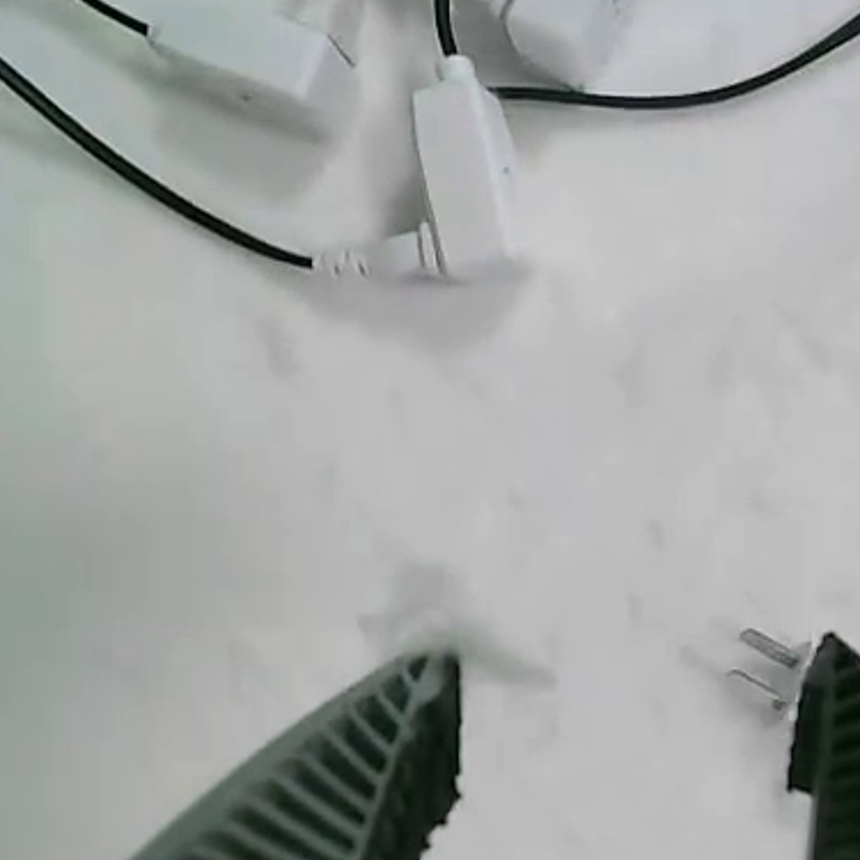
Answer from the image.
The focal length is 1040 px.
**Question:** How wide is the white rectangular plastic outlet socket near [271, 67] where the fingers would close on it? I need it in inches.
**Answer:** 1.0 inches.

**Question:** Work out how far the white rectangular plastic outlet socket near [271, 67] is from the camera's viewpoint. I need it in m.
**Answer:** 0.250 metres.

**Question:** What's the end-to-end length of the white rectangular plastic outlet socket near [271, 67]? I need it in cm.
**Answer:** 5.2 centimetres.

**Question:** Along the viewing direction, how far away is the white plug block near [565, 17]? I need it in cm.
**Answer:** 24.3 centimetres.

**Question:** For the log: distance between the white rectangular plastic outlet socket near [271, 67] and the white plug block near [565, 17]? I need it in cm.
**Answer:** 7.1 centimetres.

